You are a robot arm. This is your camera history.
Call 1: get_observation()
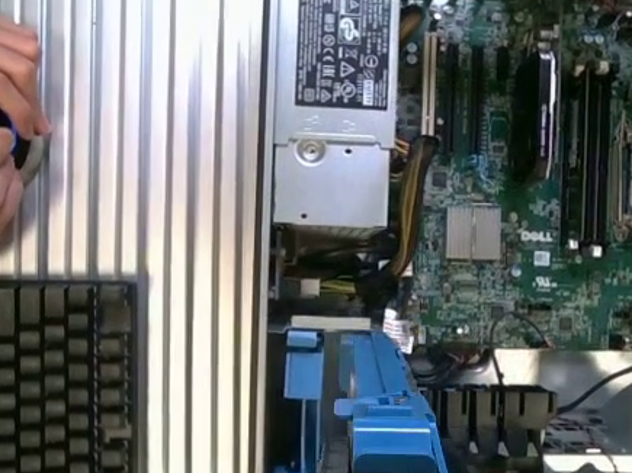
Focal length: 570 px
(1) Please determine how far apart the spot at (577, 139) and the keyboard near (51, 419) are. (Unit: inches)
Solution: 18.5 in
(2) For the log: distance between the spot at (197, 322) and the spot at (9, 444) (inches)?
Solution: 6.6 in
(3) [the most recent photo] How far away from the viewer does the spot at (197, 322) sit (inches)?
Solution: 19.0 in
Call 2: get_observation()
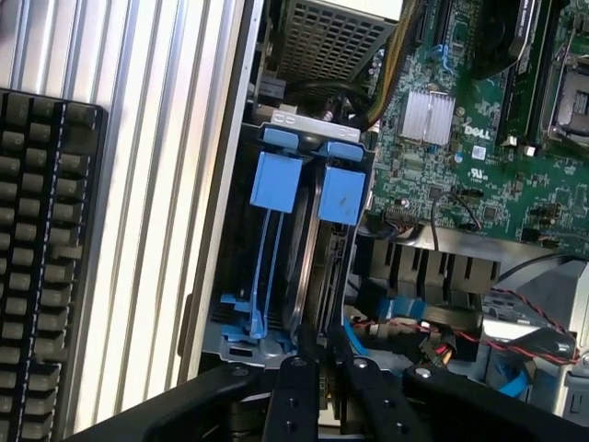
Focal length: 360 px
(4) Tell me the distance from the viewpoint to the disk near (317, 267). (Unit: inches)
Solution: 7.4 in
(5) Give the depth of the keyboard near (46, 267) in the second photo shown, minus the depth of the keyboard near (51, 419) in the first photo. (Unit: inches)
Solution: -6.6 in
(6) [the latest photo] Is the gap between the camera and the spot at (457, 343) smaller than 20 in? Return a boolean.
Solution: true
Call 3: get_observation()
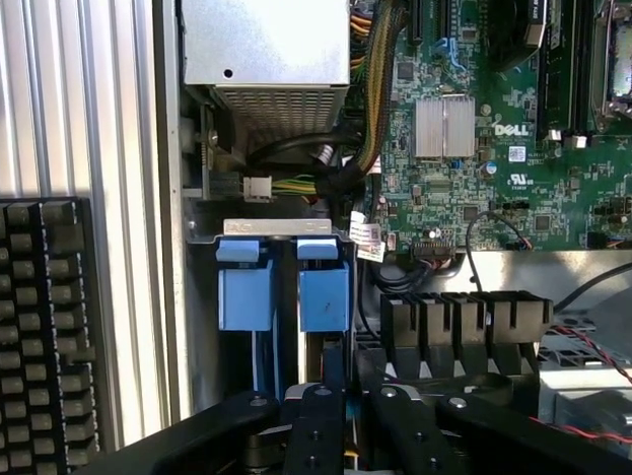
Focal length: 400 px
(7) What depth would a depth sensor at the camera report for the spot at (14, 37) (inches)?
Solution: 12.1 in
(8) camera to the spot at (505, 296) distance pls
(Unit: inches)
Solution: 9.9 in
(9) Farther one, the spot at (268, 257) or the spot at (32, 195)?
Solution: the spot at (32, 195)
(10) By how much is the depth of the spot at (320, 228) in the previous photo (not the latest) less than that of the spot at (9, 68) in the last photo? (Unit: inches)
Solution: 4.8 in
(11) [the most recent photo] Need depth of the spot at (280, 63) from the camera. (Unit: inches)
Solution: 5.9 in
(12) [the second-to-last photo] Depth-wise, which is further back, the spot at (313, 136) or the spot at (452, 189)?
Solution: the spot at (452, 189)
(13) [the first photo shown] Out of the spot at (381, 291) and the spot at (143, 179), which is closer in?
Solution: the spot at (381, 291)
